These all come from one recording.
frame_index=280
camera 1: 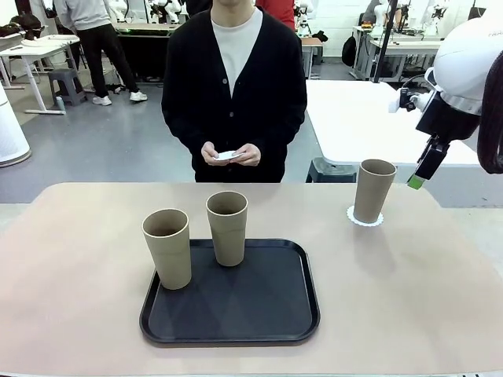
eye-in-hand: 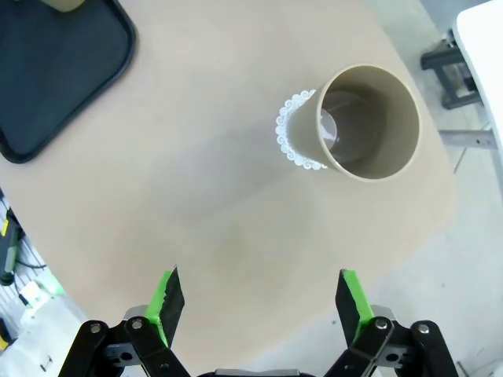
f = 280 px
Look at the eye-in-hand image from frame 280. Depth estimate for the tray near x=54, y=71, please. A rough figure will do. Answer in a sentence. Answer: I'd say 0.29 m.
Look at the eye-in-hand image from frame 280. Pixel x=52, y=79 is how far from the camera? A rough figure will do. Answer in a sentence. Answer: I'd say 0.29 m.
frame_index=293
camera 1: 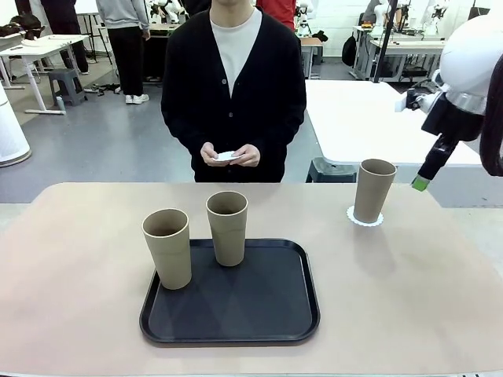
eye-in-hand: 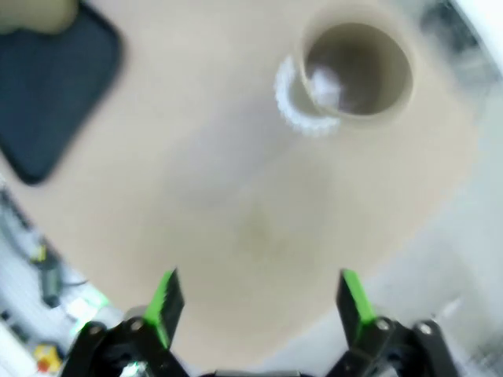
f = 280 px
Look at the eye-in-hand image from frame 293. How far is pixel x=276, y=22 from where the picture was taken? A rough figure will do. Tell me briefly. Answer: Roughly 0.30 m.
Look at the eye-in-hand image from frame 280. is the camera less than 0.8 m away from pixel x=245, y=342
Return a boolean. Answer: true
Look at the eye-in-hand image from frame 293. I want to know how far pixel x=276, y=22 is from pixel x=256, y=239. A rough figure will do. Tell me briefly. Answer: Around 0.27 m, point to point.
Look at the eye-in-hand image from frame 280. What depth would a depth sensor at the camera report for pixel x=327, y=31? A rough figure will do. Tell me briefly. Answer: Depth: 0.32 m.
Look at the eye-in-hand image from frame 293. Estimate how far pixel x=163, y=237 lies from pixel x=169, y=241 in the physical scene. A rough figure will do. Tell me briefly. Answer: Close to 0.01 m.
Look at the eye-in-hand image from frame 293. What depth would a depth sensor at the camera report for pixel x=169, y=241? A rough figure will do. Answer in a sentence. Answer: The depth is 0.36 m.
